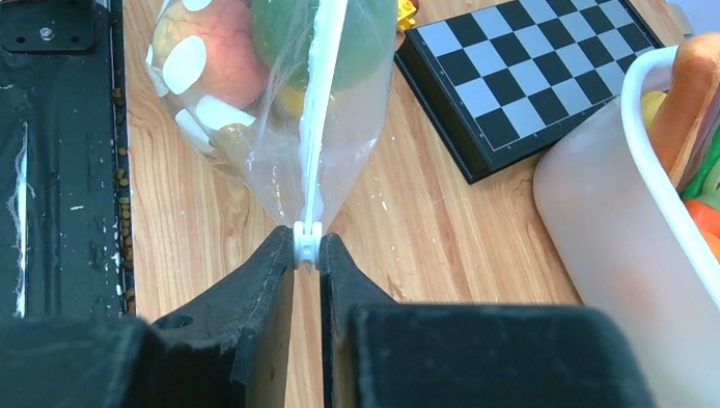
The spot at pixel 126,41 appears at a camera distance of 374 millimeters.
From the viewpoint, the spot at pixel 718,233 is farther than the spot at pixel 22,60 by approximately 60 millimeters.
Going straight from the spot at pixel 718,233 to the spot at pixel 563,152 covers 138 millimeters.
Checking the spot at pixel 47,87 against the spot at pixel 563,152, the farther from the camera turns out to be the spot at pixel 563,152.
From where the picture was taken, the spot at pixel 120,240 is about 325 millimeters away.
